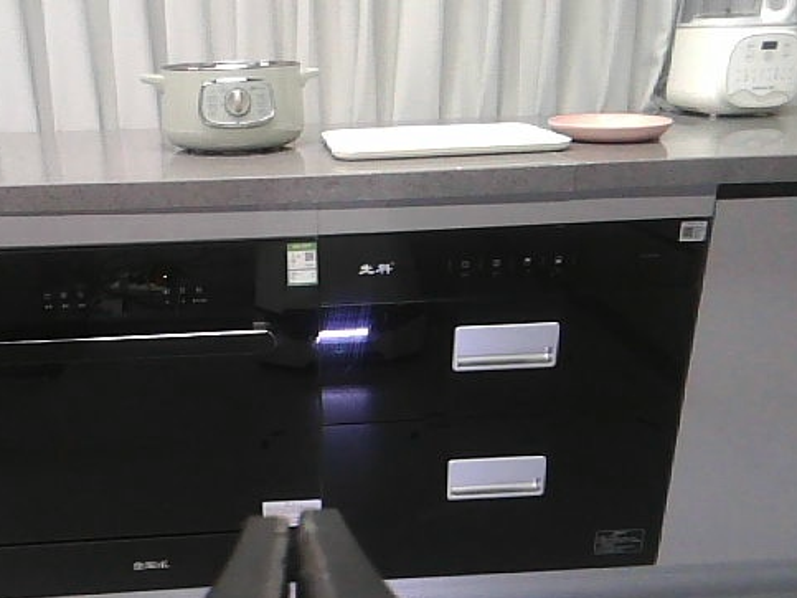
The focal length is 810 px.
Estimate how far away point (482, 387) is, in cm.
131.7
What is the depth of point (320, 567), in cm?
9.7
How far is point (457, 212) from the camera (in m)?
1.202
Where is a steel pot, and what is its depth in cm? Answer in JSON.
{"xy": [223, 106], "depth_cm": 130.1}
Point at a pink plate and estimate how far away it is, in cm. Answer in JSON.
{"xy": [566, 124], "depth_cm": 140.1}
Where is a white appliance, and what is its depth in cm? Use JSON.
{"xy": [736, 61], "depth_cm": 154.1}
